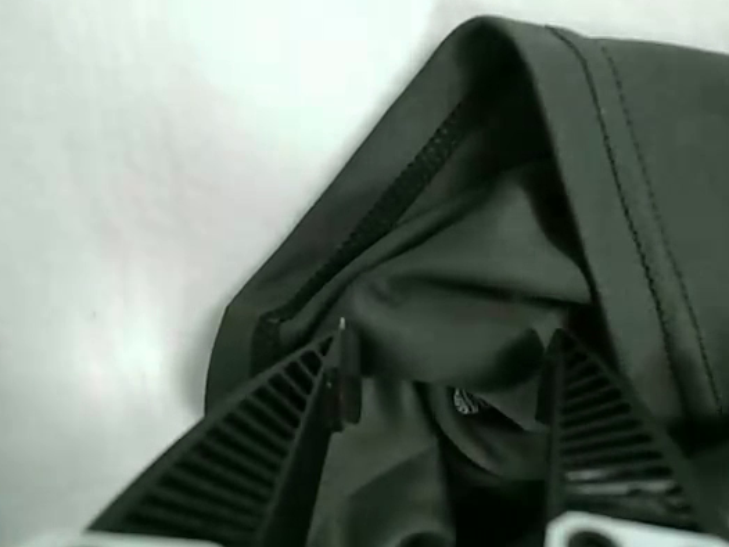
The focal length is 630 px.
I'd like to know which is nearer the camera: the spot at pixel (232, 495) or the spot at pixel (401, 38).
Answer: the spot at pixel (232, 495)
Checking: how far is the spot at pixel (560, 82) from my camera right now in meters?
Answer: 0.105 meters
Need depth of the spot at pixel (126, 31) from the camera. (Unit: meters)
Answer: 0.125 meters
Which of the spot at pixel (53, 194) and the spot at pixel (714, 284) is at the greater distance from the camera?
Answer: the spot at pixel (53, 194)
